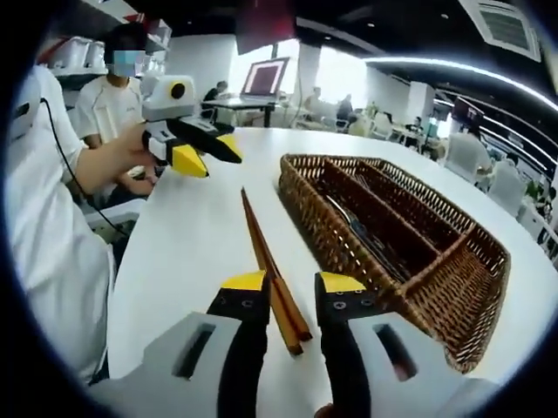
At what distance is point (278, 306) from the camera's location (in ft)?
0.400

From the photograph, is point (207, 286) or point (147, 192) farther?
point (147, 192)

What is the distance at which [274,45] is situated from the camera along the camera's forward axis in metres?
0.743

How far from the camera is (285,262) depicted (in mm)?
165

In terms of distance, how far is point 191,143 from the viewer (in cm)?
22.1

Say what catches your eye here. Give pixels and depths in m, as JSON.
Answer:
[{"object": "white table", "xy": [187, 252], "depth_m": 0.153}, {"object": "wicker tray", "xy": [410, 235], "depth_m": 0.159}]

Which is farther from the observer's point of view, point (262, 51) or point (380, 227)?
point (262, 51)

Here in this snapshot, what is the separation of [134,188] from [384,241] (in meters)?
0.772

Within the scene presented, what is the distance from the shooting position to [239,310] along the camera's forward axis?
0.068 m

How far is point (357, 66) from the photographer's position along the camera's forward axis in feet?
12.074

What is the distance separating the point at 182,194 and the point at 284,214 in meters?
0.153

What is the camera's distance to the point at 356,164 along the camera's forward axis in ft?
1.126

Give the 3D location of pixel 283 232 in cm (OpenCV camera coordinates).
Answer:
(-0.7, 4.2, 20.4)

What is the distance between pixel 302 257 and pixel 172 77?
0.890 ft

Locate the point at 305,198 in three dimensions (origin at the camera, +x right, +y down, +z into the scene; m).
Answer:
(0.017, 0.004, 0.206)

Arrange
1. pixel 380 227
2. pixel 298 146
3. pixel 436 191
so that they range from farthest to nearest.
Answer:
pixel 298 146 > pixel 436 191 > pixel 380 227

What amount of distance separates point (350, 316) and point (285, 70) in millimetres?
902

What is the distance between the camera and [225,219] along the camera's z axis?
0.678 feet
